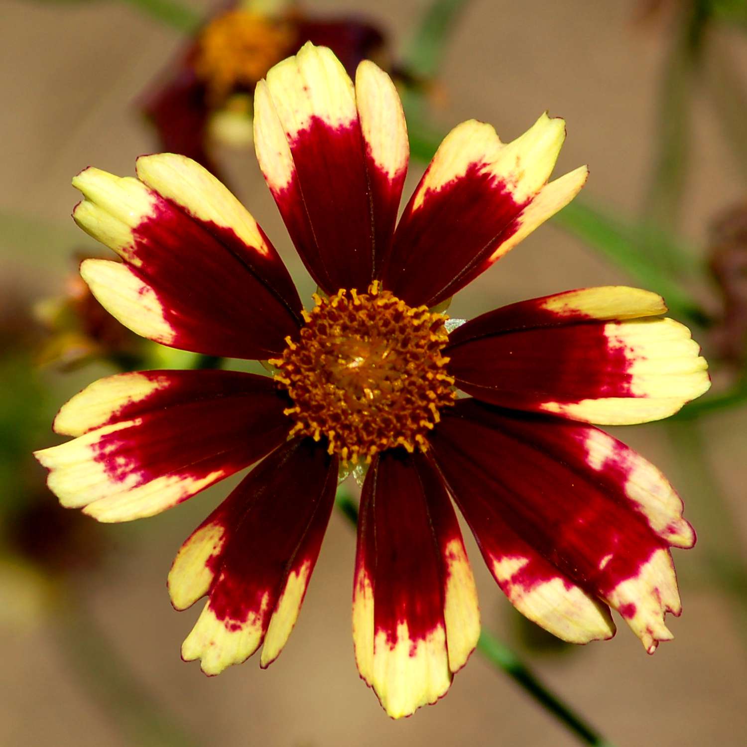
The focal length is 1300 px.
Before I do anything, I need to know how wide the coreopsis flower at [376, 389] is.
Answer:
4 centimetres or so.
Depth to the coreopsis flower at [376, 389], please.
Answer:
Roughly 8 centimetres.
